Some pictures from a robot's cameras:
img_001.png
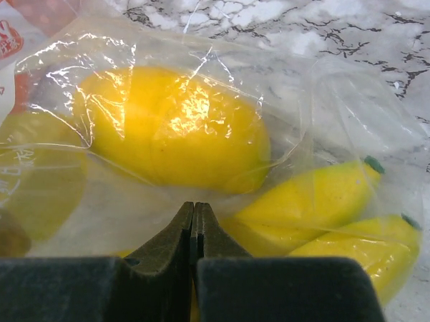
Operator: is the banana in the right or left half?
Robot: Right
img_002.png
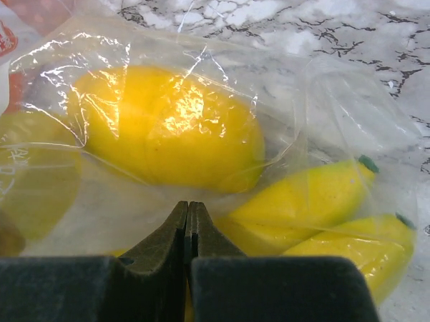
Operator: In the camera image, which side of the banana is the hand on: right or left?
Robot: Left
